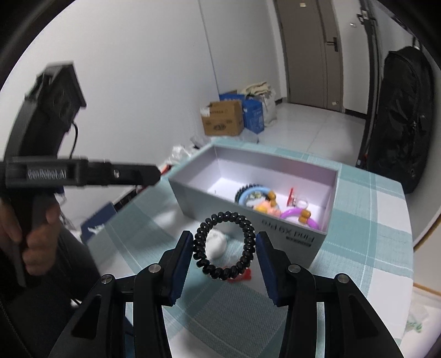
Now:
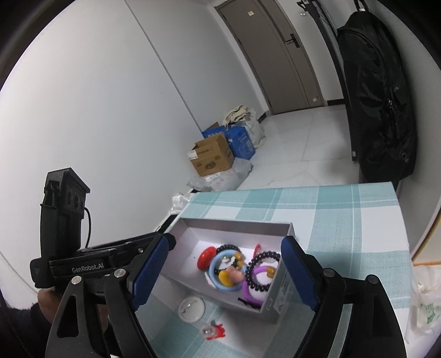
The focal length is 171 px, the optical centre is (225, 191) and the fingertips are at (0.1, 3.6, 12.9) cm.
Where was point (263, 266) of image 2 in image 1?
[298, 208]
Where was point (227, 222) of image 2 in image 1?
[266, 157]
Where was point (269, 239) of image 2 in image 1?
[305, 185]
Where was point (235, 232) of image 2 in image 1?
[272, 170]
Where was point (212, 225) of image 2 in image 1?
[248, 158]
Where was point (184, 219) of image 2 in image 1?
[217, 148]
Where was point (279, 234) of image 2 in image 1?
[321, 180]
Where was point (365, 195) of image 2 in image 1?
[380, 183]
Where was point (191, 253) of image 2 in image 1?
[211, 187]
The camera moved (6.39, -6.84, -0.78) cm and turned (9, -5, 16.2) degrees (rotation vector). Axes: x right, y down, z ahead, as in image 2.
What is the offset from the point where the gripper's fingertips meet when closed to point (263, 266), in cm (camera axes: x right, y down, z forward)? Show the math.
Same point in image 1: (298, 208)
Lens distortion: small
Corrected for the turn = (298, 208) rotated by (-9, 5, -16.2) degrees = (324, 212)
Shift in x = 324 - 263 = 61 px
Pixels from centre = 324 - 225 = 99 px
Depth = (focal length * move right - pixels from centre * move ahead) / shift = (171 * 6.39 - 99 * (-0.78)) / 61 = (1092.69 - (-77.22)) / 61 = 1169.91 / 61 = 19.2 cm
Right of the camera ~ 4.7 cm
Down from the camera ~ 9.3 cm
From the fingertips = (right, down, depth) - fingertips = (4.7, 9.3, 19.2) - (0.1, 3.6, 12.9) = (4.6, 5.7, 6.3) cm
Would the fingertips close on that exact spot? no
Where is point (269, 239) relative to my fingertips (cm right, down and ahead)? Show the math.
Same point in image 1: (305, 185)
Lens distortion: too large to triangulate
Estimated depth ~ 19.7 cm
Right of the camera ~ 5.4 cm
Down from the camera ~ 5.9 cm
From the fingertips = (right, down, depth) - fingertips = (5.4, 5.9, 19.7) - (0.1, 3.6, 12.9) = (5.3, 2.3, 6.8) cm
Would the fingertips close on that exact spot? no
